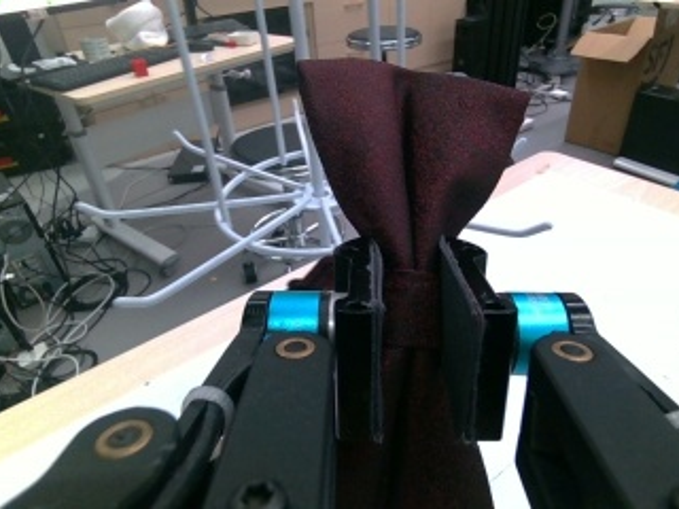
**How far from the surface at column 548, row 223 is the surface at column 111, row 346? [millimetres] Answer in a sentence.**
The estimated distance from the surface at column 548, row 223 to the surface at column 111, row 346 is 1272 mm.

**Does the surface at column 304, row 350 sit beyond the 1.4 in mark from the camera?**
Yep.

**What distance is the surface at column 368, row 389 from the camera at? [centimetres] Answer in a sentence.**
Measured from the camera, the surface at column 368, row 389 is 8.1 cm away.

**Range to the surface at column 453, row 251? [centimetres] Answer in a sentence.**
The surface at column 453, row 251 is at a depth of 10.0 cm.

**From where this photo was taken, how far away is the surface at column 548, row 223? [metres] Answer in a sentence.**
The distance from the camera to the surface at column 548, row 223 is 0.546 m.

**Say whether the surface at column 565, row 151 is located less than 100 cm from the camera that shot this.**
Nope.

